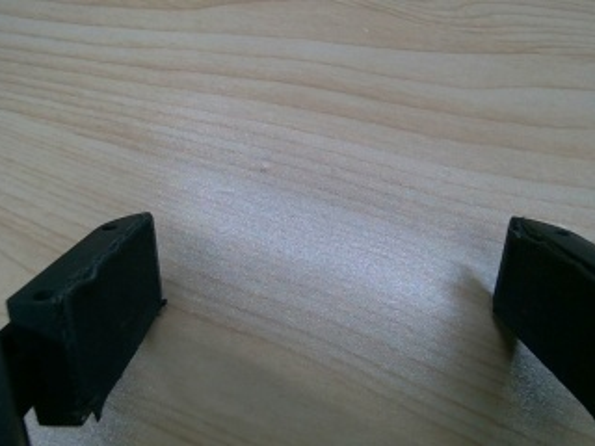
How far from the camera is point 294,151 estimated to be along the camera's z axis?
12.0cm

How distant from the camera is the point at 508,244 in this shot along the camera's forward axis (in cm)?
8.4

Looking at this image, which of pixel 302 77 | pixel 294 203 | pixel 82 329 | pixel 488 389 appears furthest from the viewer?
pixel 302 77

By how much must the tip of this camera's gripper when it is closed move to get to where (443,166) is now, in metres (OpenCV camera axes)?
(0.035, -0.023, 0.005)

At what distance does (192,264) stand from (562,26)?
15.2 cm

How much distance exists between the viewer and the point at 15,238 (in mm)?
106

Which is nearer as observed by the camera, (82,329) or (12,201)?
(82,329)

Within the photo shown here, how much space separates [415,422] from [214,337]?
1.93 inches

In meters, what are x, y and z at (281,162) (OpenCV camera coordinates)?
(-0.005, -0.018, 0.118)

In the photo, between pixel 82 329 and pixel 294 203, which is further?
pixel 294 203

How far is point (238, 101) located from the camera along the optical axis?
128 millimetres

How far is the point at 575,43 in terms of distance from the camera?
141 millimetres

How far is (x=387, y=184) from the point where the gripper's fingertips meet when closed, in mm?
25

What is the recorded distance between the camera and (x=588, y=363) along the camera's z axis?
0.067 metres

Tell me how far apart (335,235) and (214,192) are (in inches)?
1.41

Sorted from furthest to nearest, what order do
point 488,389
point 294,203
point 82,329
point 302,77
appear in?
point 302,77 > point 294,203 > point 488,389 > point 82,329

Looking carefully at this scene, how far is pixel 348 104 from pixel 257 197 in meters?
0.043

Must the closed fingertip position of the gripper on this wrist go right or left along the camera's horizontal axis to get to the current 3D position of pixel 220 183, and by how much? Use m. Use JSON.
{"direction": "left", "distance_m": 0.030}

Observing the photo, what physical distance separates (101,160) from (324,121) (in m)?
0.068

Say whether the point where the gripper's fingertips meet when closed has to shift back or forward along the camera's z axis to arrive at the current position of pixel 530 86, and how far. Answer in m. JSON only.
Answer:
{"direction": "forward", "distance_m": 0.020}

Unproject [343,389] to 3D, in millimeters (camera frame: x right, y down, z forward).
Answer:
(10, 38, 91)

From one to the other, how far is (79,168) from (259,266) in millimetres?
62

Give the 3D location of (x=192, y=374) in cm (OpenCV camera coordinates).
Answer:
(-2.4, 3.5, 9.2)

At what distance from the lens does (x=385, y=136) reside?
0.402ft

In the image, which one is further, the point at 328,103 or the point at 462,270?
the point at 328,103

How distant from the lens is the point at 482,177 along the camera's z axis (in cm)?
11.7

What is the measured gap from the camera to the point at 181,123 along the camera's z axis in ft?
0.407
